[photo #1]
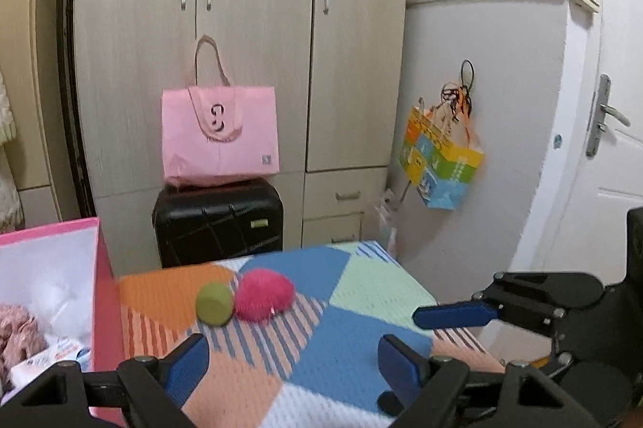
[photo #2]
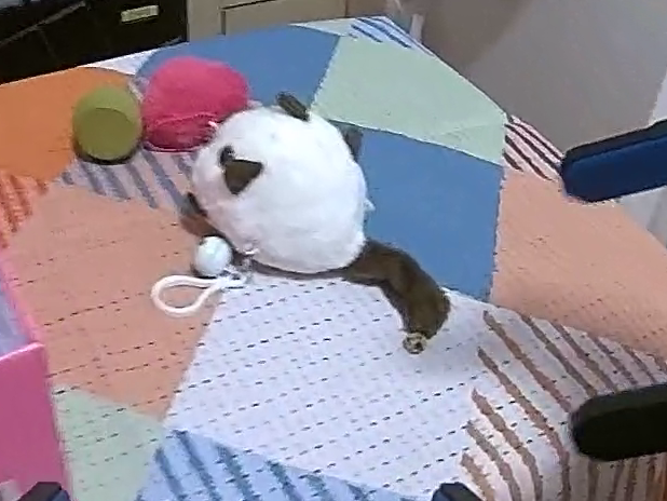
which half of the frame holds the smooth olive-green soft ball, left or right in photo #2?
left

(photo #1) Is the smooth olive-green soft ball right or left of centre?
left

